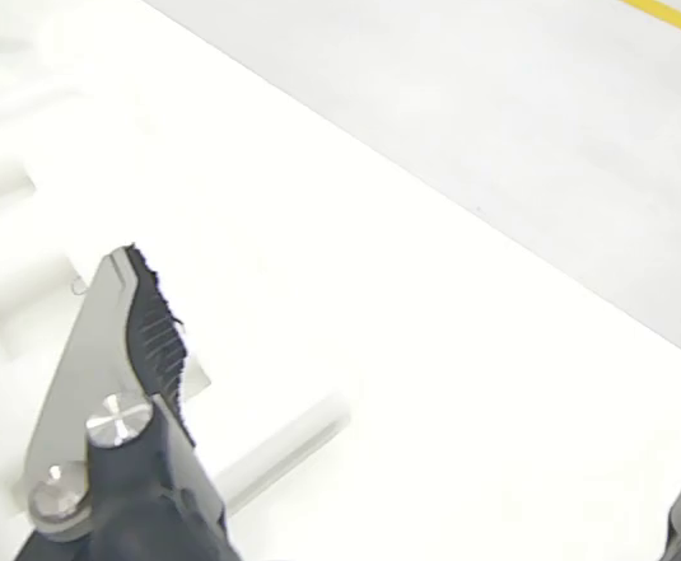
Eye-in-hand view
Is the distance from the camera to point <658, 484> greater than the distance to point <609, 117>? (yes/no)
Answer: No
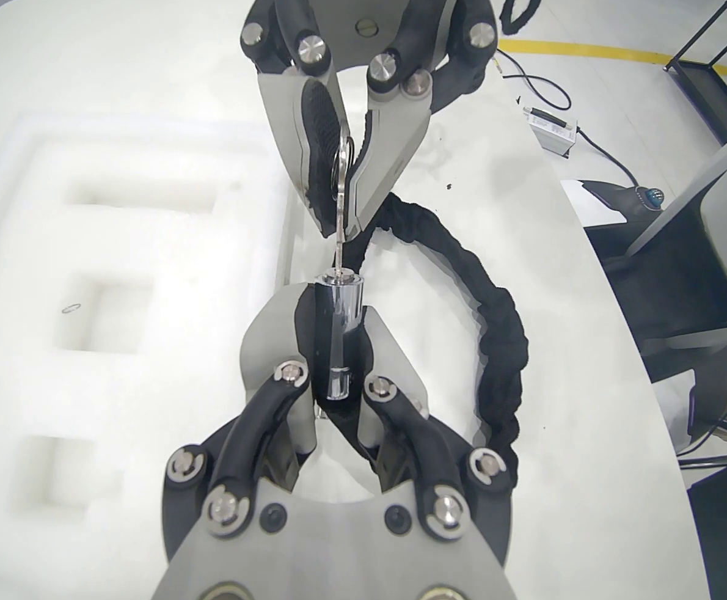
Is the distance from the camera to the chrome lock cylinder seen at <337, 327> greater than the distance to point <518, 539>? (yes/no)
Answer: No
